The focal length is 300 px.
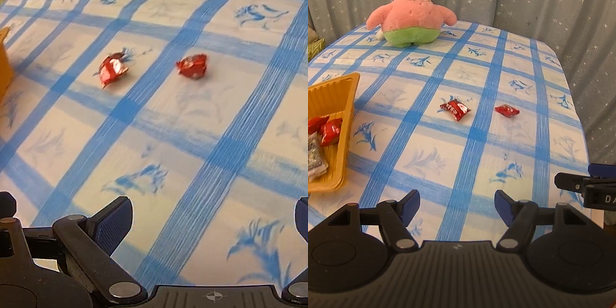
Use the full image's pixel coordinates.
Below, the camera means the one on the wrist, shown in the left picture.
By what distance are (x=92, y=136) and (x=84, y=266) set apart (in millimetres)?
233

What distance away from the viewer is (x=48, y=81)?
0.381m

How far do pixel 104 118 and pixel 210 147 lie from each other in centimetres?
11.7

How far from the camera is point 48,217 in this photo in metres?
0.269

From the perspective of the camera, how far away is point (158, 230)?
0.224 metres

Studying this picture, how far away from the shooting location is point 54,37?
1.443 feet

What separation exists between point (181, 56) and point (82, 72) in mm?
128

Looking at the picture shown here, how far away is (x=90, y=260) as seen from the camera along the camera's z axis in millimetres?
74

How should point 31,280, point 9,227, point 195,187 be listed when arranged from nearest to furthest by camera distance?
point 31,280 → point 9,227 → point 195,187

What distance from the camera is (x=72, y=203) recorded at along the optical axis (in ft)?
0.875

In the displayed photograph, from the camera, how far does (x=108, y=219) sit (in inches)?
4.34

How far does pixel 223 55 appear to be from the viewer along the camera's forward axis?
0.946ft

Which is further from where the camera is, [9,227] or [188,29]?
[188,29]

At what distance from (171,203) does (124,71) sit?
6.08 inches

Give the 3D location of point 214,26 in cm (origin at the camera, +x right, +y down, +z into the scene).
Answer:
(6.4, -14.2, 31.5)

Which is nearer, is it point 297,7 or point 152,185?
point 152,185

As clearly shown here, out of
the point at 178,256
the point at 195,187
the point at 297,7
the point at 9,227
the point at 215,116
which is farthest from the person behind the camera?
the point at 297,7

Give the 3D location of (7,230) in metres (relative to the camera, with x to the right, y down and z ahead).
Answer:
(-0.046, 0.024, 0.085)

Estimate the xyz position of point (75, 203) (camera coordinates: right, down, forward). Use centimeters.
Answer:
(-7.1, 4.4, 26.5)

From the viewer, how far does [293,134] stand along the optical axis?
0.720 ft

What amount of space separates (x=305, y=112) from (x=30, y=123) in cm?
29.9

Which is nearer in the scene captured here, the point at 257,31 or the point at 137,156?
the point at 137,156

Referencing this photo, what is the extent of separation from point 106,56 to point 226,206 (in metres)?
0.242
